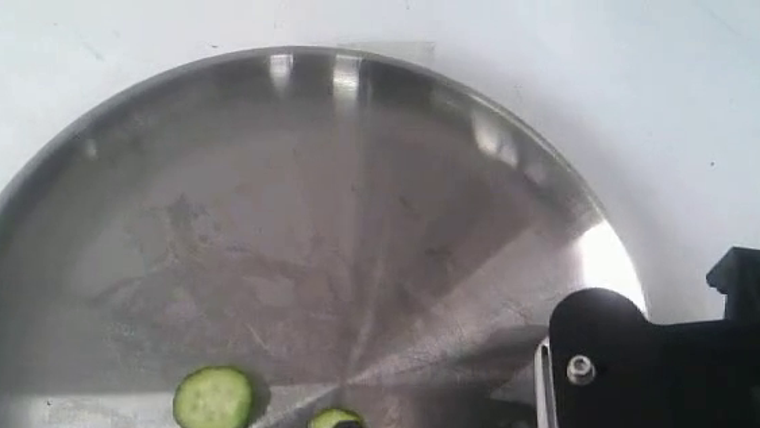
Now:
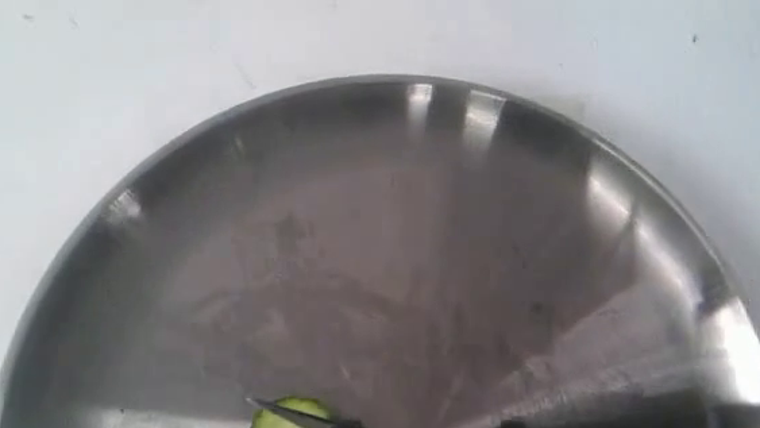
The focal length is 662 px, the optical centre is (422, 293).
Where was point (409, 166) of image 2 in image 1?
[289, 135]
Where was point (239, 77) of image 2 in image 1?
[108, 68]
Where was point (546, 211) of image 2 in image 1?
[424, 161]
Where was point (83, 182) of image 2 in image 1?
out of view
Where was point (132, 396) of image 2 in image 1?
[55, 388]
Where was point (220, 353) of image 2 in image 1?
[134, 336]
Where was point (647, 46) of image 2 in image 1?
out of view
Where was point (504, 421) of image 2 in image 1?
[409, 358]
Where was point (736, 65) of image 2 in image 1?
[584, 0]
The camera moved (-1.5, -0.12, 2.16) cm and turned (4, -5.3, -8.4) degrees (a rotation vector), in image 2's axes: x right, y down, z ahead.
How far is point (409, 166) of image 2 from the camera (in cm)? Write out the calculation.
Match in image 1: (289, 135)
Lens distortion: small
Corrected for the turn = (289, 135) rotated by (-4, 5.3, 8.4) degrees = (373, 172)
Parallax in x = 373 - 409 = -36 px
Pixels from centre = 373 - 422 = -49 px
Depth = (focal length × move right - pixels from centre × move ahead) / parallax = (662 × (-1.5) - (-49) × 2.16) / (-36) = (-993 - (-105.84)) / (-36) = -887.16 / (-36) = 24.6 cm
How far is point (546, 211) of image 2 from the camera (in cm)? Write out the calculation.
Match in image 1: (424, 161)
Lens distortion: small
Corrected for the turn = (424, 161) rotated by (-4, 5.3, 8.4) degrees = (501, 214)
Parallax in x = 501 - 546 = -45 px
Pixels from centre = 501 - 422 = 79 px
Depth = (focal length × move right - pixels from centre × move ahead) / parallax = (662 × (-1.5) - 79 × 2.16) / (-45) = (-993 - 170.64) / (-45) = -1163.64 / (-45) = 25.9 cm
